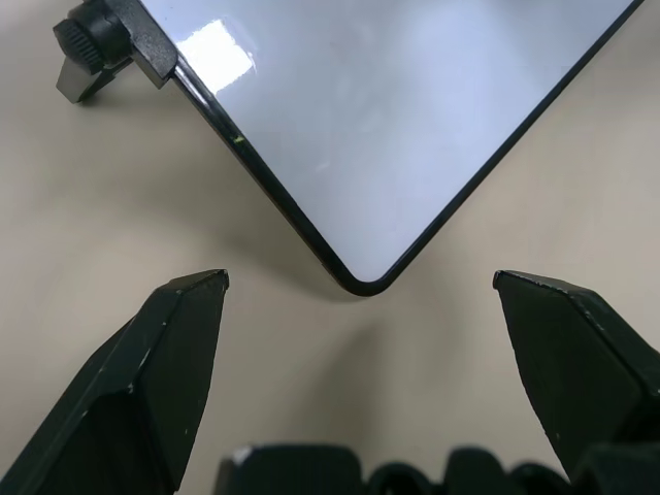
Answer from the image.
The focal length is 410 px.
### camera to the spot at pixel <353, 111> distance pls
122 mm

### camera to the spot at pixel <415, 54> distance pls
131 mm

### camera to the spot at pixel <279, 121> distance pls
114 mm

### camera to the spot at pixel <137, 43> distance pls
100 mm

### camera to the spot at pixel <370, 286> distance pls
123 mm

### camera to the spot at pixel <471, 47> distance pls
140 mm

